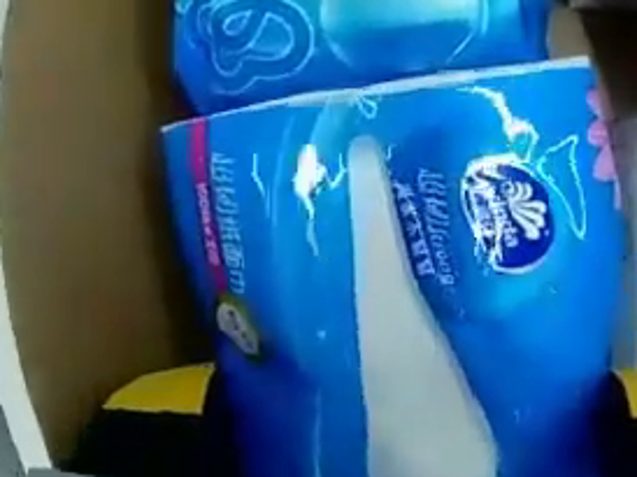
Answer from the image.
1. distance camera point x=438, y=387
It's roughly 0.086 meters from the lens.
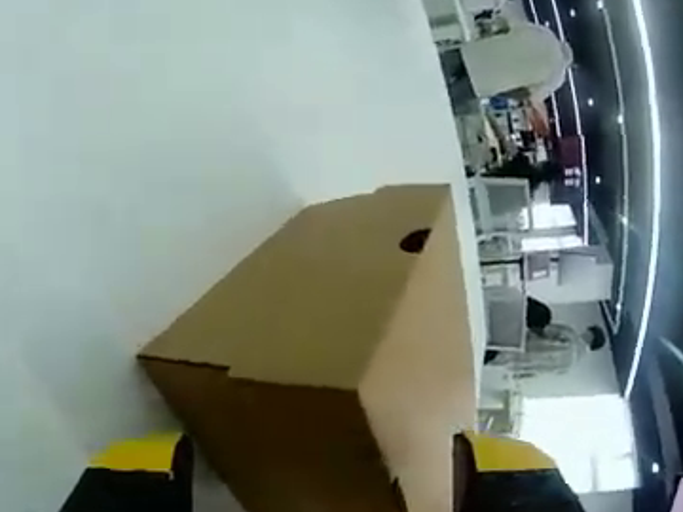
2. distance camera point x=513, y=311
It's roughly 2.817 meters from the lens.
